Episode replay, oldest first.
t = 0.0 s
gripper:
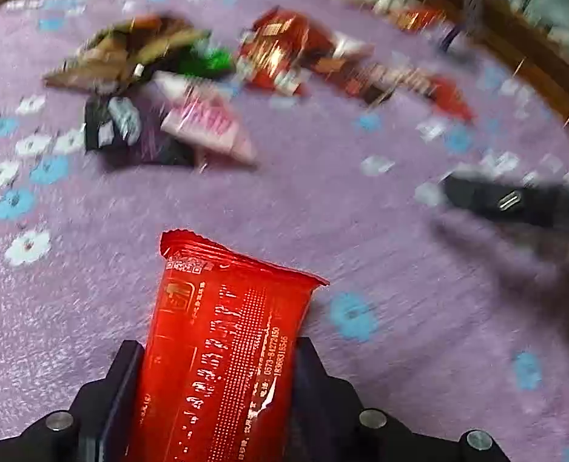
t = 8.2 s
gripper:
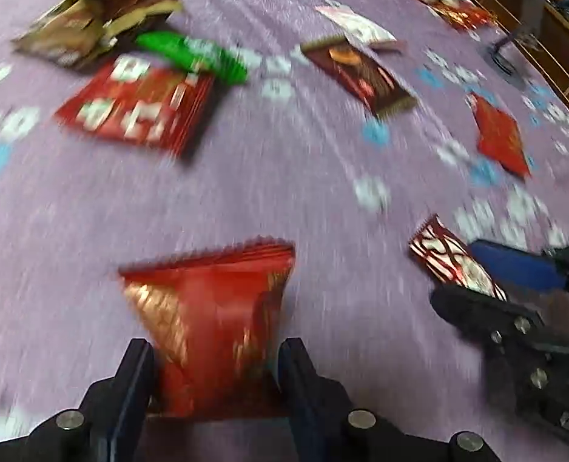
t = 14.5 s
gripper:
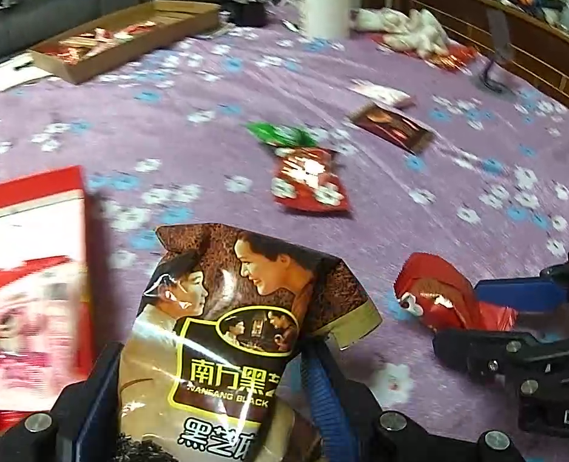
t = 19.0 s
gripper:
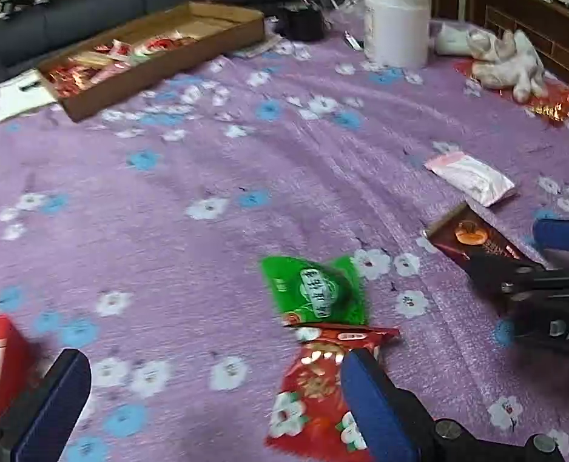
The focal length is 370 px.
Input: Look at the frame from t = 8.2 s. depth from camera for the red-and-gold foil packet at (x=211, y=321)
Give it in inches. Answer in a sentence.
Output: Its depth is about 4.0 in.
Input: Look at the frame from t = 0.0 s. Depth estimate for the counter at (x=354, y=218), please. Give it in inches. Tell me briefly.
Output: 8.3 in, roughly.
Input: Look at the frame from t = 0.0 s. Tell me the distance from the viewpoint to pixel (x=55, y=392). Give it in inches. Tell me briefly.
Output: About 4.4 in from the camera.
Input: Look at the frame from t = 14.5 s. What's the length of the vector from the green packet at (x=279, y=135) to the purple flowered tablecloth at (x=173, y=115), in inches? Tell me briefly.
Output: Best guess: 5.4 in.
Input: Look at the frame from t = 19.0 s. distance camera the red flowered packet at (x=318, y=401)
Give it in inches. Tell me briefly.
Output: Maybe 5.9 in.
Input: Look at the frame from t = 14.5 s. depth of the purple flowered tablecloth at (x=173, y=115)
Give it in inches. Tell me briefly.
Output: Estimated at 14.2 in.
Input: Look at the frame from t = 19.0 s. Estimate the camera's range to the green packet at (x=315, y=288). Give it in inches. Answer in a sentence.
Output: It's roughly 7.0 in from the lens.
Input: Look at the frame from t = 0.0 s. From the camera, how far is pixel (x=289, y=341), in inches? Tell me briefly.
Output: 4.4 in, roughly.
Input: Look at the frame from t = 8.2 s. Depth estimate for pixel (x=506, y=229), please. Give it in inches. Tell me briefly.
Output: Looks like 8.6 in.
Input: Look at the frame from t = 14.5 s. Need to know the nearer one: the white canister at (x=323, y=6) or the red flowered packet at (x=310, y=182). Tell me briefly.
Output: The red flowered packet, I think.
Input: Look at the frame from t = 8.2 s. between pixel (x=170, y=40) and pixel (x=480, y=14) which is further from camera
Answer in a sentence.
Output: Pixel (x=480, y=14) is the more distant one.
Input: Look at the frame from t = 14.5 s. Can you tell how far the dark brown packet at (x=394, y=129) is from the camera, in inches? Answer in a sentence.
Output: It's about 13.2 in away.
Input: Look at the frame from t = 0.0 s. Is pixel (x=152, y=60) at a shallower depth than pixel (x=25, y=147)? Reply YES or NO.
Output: NO
